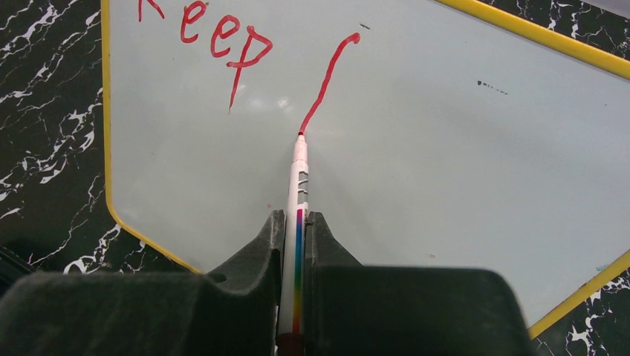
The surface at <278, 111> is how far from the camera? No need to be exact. Around 20 cm
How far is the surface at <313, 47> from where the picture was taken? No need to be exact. Around 18 cm
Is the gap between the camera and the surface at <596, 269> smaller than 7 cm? No
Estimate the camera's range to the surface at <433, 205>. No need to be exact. Around 19 cm
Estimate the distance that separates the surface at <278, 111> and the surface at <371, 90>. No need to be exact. Around 6 cm
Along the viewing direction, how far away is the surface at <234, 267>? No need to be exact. Around 8 cm
